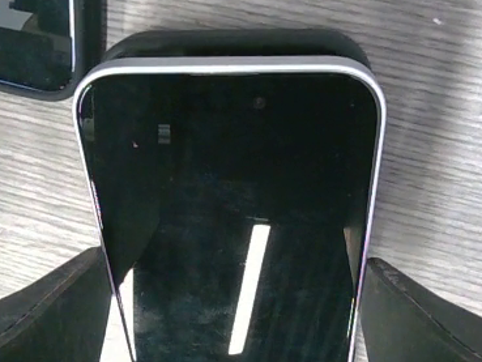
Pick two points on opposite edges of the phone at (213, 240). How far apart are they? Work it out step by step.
Real span ≈ 6.9 cm
Opposite edges: (101, 240), (369, 240)
Apparent span = 369 − 101 = 268 px
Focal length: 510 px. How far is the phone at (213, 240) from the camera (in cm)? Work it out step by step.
Distance = focal length × real span ÷ apparent span = 510 × 6.9 ÷ 268 = 13.1 cm
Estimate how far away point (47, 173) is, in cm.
18.1
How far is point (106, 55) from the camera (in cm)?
13.5
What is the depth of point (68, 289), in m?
0.113
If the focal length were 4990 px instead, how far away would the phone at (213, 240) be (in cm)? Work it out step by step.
Distance = focal length × real span ÷ apparent span = 4990 × 6.9 ÷ 268 = 128.5 cm
